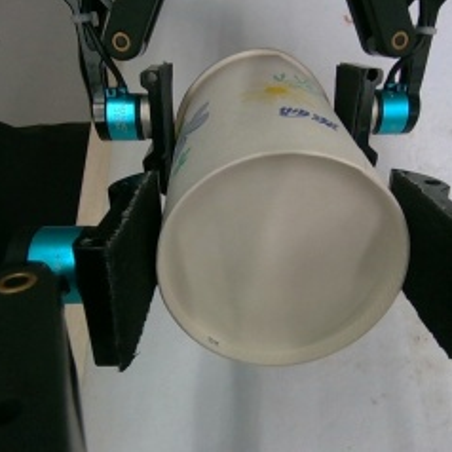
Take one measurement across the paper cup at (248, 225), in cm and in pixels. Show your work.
Actual span ≈ 4.8 cm
Edge pixels: (159, 284), (361, 152)
Apparent span = √((361 − 159)² + (284 − 152)²) = 241 px
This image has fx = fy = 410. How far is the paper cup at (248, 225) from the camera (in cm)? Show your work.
Distance from the camera = focal length × actual span / apparent span = 410 × 4.8 / 241 = 8.2 cm
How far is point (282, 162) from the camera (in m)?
0.07
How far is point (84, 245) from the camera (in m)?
0.07
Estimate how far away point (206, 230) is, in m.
0.08
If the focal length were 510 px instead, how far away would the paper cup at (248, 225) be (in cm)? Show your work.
Distance from the camera = focal length × actual span / apparent span = 510 × 4.8 / 241 = 10.2 cm
